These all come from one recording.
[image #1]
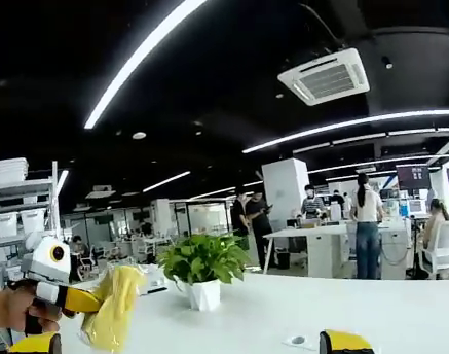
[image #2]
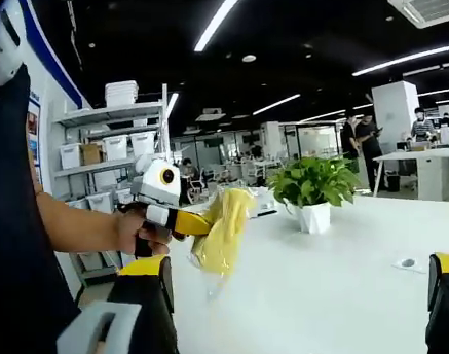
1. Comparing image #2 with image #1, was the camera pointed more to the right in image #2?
no
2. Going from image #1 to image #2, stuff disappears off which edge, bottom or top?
top
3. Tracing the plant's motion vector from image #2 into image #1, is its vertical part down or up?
down
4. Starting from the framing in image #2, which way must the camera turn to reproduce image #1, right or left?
right
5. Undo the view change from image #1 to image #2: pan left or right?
right
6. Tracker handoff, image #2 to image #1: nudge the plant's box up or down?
down
